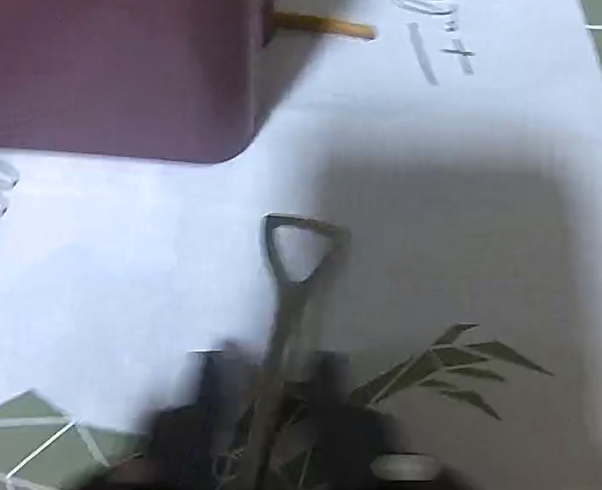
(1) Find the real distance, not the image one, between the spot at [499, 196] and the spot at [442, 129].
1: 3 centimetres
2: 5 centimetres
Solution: 1
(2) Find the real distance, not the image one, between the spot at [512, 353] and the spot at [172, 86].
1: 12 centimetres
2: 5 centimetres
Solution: 1
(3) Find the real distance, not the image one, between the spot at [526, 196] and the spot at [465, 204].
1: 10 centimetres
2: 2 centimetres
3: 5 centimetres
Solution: 2
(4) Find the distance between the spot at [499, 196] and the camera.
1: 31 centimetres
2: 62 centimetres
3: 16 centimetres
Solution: 3
